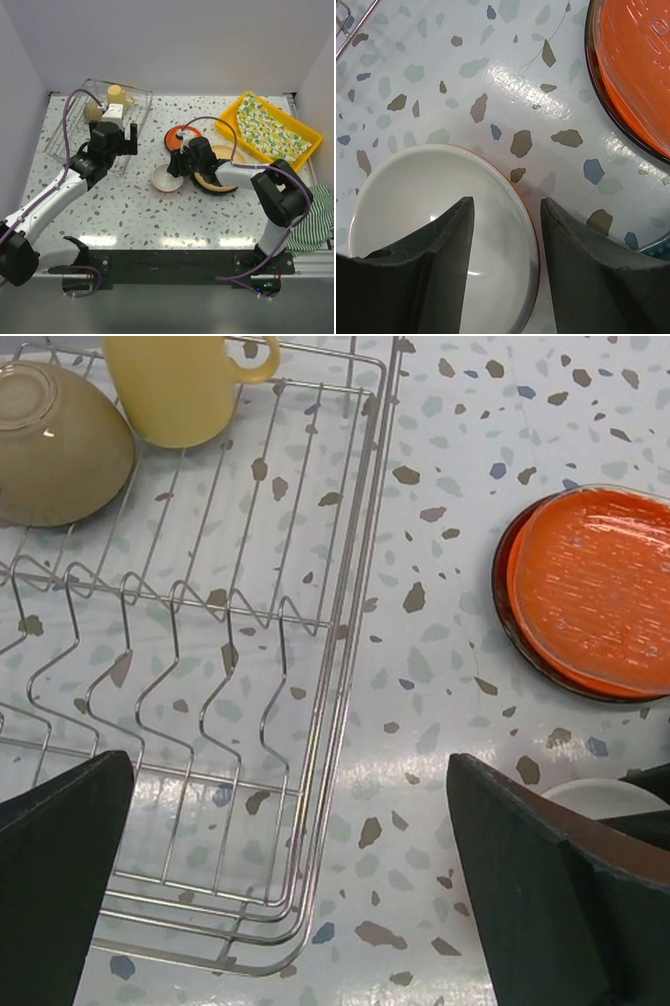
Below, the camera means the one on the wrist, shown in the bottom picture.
What distance is the cream mug at 176,386 from the camera at (centimeters)? Leave out the unit.
34.3
quick check: the tan bowl at 43,440 left or right of the tool tip
left
The orange plate at 623,588: how far in front of the fingers, along the direction the hand points (centimeters)? Leave out the unit.
20.7
Compared with the jaws, is the cream mug at 176,386 on the left or the right?
left
How far ahead, along the approach direction, is the tan bowl at 43,440 from the gripper fingers (centimeters)? Leave out the unit.
24.7
Determine the left-right offset of the orange plate at 623,588 from the fingertips. Answer in centimeters.
21.8 to the right
